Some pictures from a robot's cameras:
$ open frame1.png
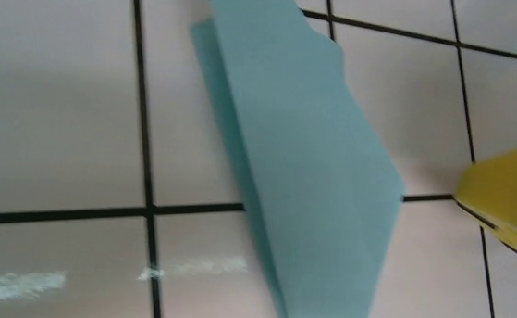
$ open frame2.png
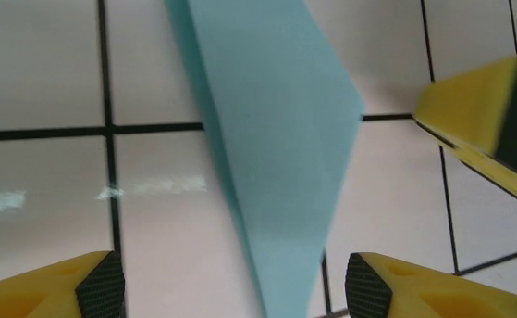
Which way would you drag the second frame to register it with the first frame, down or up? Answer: down
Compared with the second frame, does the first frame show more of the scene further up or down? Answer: up
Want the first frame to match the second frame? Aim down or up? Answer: down
